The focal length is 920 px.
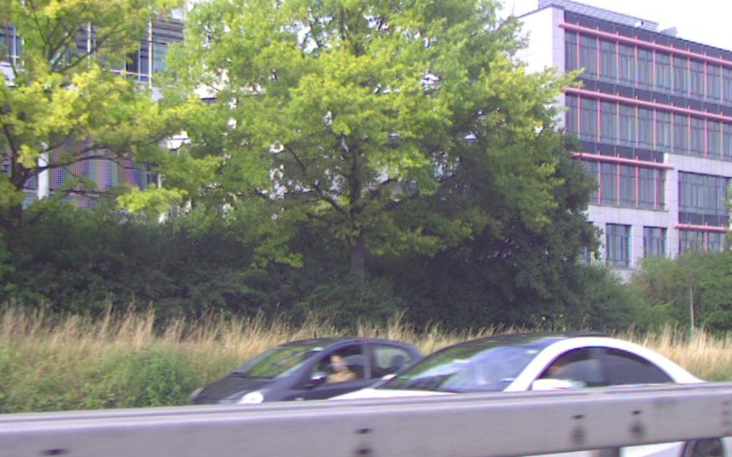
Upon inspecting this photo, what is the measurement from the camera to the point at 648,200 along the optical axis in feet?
194

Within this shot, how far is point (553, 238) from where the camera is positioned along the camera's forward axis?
33.0 meters

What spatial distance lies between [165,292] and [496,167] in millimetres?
10404

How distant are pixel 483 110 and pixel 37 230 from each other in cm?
1203

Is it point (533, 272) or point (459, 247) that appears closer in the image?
point (533, 272)

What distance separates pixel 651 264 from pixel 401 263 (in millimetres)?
20982

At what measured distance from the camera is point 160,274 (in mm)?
23658

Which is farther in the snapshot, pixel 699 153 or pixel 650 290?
pixel 699 153

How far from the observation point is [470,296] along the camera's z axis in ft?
108

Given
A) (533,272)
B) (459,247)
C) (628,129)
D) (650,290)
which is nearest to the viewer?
(533,272)

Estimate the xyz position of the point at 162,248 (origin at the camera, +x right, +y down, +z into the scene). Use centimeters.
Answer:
(-551, 49, 2460)

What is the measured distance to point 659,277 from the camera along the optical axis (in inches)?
1858

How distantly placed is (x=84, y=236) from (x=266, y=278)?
5.10 meters

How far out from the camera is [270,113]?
23792 mm

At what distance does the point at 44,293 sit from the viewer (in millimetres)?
20742

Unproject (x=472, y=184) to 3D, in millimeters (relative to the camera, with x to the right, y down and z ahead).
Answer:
(3440, -1350, 32138)

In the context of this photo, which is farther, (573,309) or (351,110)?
(573,309)

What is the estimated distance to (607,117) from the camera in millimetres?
57224

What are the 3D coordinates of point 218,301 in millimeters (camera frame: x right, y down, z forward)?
(-3928, 1836, 24219)

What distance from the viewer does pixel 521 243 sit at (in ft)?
106

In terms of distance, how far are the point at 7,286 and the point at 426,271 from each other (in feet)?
55.1

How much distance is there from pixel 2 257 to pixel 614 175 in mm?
43285

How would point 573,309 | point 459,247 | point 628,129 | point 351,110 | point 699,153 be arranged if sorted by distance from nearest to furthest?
point 351,110
point 573,309
point 459,247
point 628,129
point 699,153
